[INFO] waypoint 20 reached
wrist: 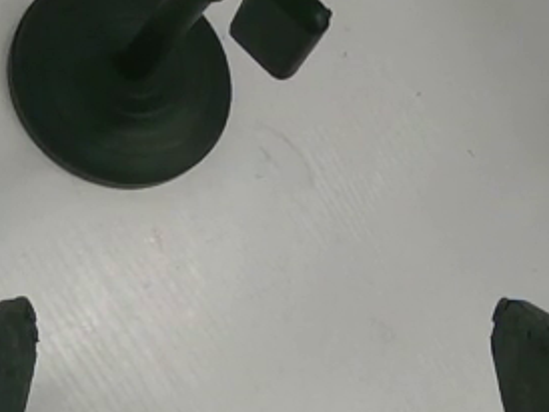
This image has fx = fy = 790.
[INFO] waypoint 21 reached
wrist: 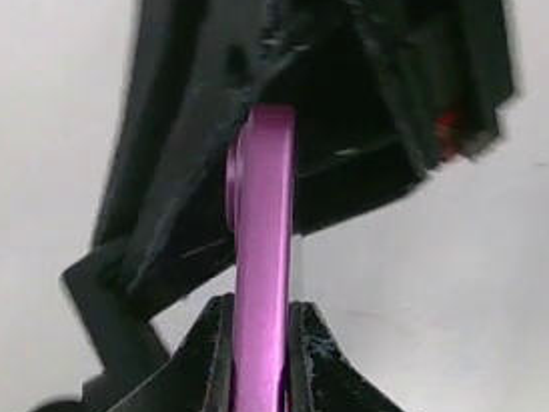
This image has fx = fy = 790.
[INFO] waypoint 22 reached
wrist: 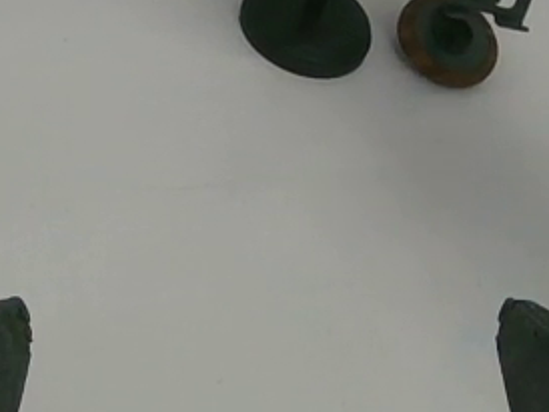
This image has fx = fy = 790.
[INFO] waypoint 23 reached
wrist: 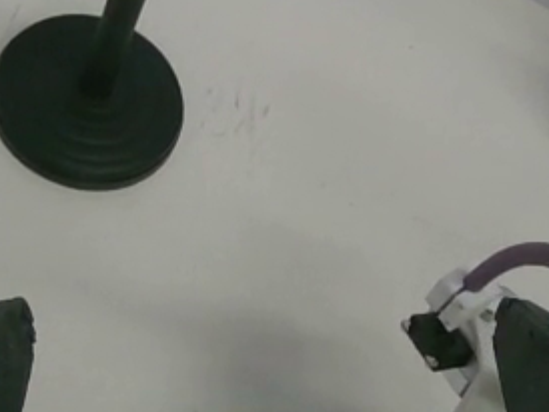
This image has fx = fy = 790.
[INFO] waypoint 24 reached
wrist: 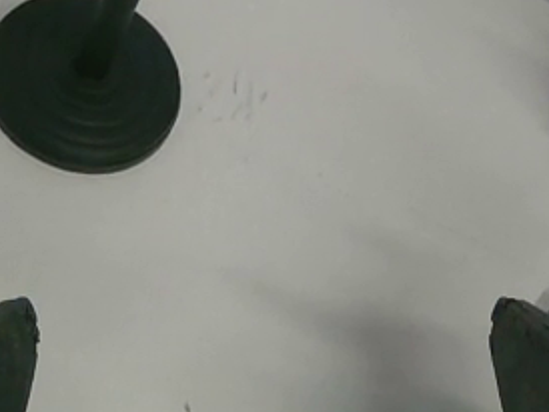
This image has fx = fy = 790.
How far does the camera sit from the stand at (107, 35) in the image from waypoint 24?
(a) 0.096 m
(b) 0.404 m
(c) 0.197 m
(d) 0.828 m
b

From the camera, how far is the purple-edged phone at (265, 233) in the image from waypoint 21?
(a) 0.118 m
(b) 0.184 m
a

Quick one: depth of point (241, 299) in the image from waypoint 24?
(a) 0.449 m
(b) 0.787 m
a

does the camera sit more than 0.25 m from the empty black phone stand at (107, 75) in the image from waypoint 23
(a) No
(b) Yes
b

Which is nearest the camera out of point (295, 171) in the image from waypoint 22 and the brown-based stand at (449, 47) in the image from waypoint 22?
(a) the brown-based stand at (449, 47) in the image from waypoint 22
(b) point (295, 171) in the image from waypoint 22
b

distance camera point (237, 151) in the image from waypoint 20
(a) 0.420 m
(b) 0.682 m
a

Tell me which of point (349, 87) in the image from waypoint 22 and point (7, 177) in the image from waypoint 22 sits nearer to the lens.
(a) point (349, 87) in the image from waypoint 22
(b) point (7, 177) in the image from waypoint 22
b

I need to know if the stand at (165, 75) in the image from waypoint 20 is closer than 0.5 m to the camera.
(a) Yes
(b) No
a

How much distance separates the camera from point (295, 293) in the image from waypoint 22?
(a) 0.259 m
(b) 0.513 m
b

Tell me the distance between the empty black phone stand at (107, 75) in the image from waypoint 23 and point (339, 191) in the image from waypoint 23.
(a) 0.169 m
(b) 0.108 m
a

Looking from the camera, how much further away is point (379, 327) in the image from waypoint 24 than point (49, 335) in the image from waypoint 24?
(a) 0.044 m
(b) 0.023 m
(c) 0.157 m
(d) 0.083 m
d

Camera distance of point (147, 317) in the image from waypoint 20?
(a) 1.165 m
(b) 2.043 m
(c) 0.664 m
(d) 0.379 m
d

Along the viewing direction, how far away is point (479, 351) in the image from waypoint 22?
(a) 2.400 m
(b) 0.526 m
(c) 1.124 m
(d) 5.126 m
b

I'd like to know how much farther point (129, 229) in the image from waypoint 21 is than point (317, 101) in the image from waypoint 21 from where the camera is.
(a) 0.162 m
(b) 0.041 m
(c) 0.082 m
b

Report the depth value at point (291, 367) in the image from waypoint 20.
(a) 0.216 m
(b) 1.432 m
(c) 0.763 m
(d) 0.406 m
d

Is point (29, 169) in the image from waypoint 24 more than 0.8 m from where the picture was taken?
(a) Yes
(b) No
b

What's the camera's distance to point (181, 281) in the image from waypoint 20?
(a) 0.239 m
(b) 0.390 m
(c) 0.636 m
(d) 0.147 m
b

